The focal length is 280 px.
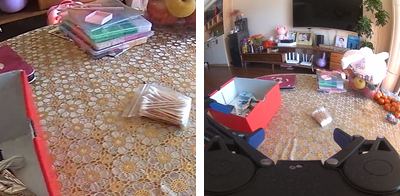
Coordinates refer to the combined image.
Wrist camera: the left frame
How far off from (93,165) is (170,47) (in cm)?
33.2

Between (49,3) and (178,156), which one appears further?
(49,3)

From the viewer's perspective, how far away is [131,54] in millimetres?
560

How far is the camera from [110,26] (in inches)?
21.93

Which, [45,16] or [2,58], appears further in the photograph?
[45,16]

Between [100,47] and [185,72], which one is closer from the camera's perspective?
[185,72]

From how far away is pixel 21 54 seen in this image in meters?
0.602

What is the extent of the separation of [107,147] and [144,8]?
0.421 m

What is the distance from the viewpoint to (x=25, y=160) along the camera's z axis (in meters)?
0.362

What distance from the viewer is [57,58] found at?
570 millimetres

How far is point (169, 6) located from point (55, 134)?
385mm

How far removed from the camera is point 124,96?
459mm

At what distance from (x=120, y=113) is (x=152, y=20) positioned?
0.320 m

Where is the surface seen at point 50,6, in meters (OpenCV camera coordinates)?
(-0.293, -0.565, 1.639)

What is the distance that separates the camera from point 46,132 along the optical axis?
0.410 metres

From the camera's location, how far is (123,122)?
0.413 m

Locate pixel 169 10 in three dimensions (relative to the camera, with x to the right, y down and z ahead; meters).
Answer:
(0.155, -0.201, 0.597)
